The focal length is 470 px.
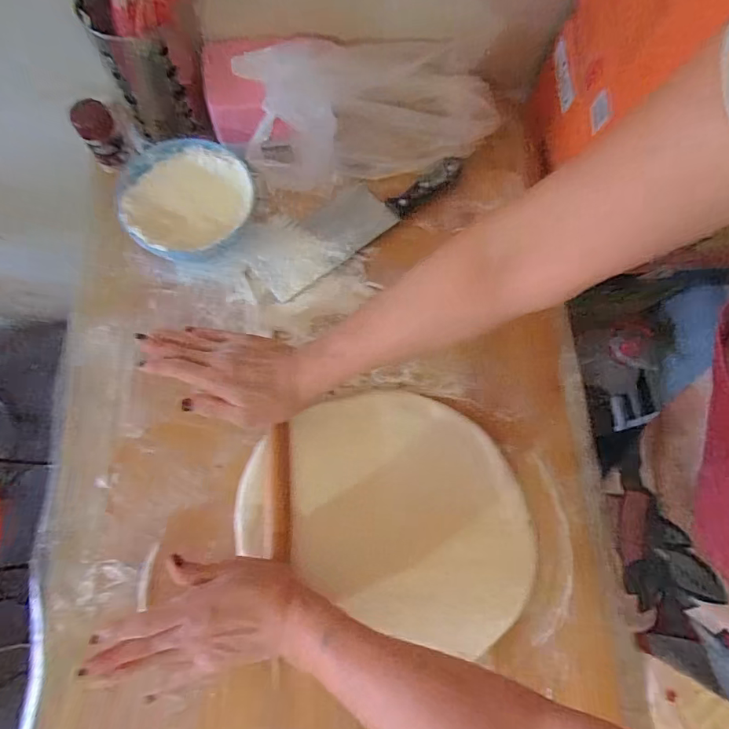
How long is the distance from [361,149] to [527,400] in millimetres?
366

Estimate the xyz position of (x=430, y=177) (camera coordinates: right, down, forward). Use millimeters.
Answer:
(83, -235, 595)

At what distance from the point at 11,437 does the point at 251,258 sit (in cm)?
105.6

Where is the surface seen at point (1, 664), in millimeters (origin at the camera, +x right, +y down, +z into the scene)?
(-798, 658, 1040)

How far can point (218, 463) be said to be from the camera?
506 mm

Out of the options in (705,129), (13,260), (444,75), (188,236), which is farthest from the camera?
(13,260)

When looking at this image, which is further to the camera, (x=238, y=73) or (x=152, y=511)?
(x=238, y=73)

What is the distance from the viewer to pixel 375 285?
576 mm

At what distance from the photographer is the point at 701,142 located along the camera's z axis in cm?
23.0

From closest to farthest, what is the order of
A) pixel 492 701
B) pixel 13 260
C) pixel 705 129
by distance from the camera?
pixel 705 129, pixel 492 701, pixel 13 260

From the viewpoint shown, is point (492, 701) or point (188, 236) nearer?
point (492, 701)

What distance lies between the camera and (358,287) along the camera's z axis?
571 mm

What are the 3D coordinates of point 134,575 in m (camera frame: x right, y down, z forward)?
(-0.225, 0.207, 0.464)

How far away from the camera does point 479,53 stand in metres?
0.666

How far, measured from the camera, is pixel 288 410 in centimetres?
46.7

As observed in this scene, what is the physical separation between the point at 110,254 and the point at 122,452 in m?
0.276

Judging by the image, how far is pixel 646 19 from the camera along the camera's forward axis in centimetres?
48.7

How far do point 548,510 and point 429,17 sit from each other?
62.4 cm

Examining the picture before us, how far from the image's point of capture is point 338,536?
1.561 feet

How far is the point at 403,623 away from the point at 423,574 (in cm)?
4.7

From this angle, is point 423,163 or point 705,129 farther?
point 423,163

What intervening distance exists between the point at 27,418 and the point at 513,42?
1.382 m

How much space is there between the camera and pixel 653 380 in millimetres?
1036
